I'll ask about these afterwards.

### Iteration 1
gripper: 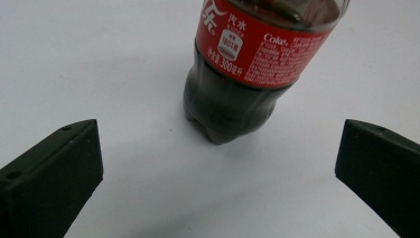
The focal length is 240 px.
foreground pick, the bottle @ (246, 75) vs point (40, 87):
bottle @ (246, 75)
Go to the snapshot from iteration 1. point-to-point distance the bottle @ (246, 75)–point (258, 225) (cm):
9.1

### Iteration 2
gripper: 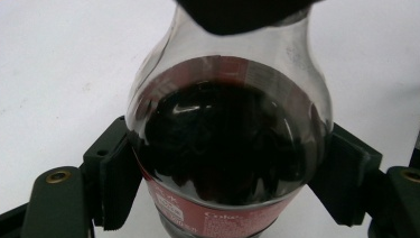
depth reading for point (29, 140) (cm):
20.3
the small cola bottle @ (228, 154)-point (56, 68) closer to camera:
small cola bottle @ (228, 154)
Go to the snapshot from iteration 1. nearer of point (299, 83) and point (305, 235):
point (305, 235)
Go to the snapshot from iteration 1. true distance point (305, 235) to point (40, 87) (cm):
20.2

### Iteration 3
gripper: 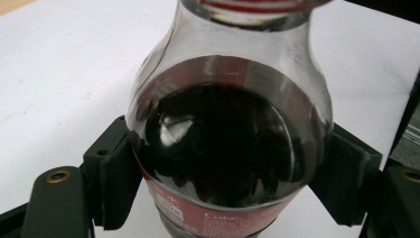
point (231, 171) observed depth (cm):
6.7
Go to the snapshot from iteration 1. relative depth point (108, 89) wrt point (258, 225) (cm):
3.1
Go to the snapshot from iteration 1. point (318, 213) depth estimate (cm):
16.0
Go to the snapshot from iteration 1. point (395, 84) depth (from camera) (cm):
26.3
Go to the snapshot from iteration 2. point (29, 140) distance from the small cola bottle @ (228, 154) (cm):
20.9
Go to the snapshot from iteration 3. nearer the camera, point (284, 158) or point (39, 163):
point (284, 158)
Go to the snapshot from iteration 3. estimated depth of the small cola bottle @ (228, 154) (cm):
6.7
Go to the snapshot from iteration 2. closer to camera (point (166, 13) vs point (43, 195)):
point (43, 195)
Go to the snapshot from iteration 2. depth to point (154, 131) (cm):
7.3
